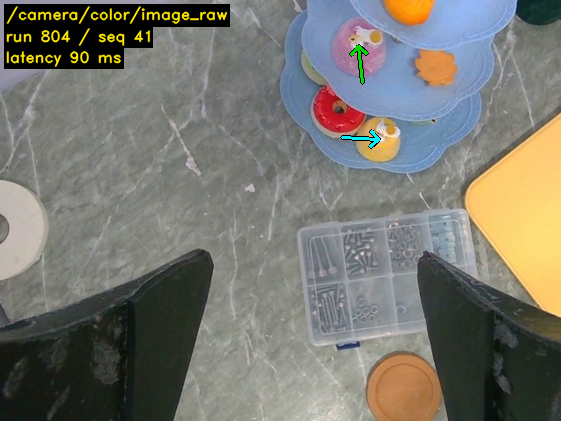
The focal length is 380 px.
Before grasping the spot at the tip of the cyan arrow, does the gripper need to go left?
no

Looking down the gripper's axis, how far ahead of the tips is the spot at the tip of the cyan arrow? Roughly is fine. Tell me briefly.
Around 27 centimeters to go.

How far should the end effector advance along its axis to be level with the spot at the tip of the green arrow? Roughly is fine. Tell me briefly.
Still 27 centimeters.

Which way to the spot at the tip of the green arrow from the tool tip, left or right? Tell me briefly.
Hmm, right.

